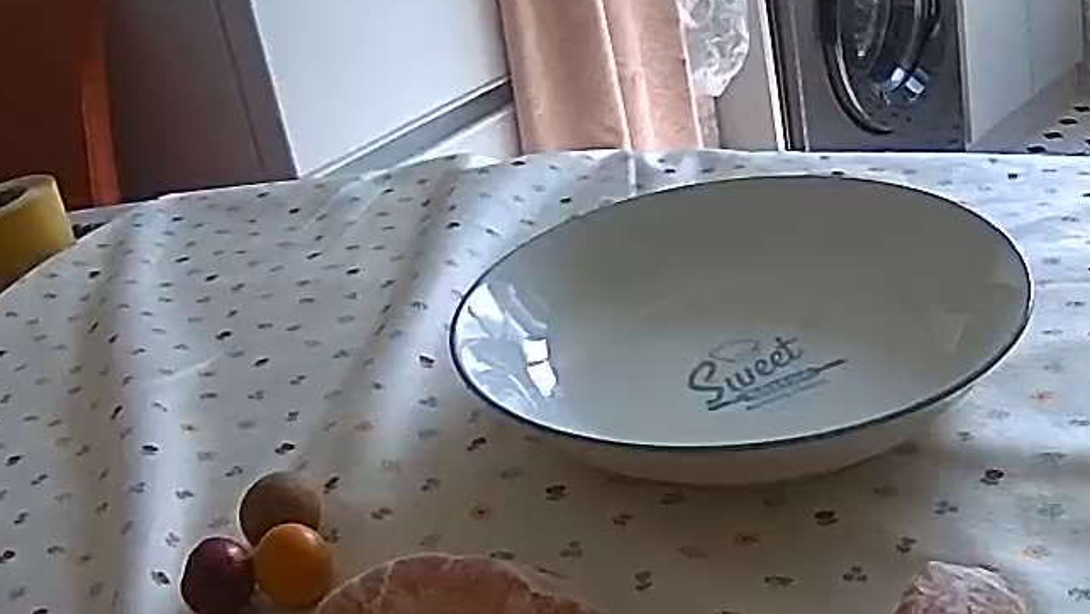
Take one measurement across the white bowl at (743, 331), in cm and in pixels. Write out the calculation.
Real size ≈ 20.1 cm
Opposite edges: (451, 357), (1032, 305)
Apparent size = √((1032 − 451)² + (357 − 305)²) = 583 px
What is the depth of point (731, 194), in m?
0.525
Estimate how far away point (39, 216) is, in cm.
70.4
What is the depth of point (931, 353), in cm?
44.1
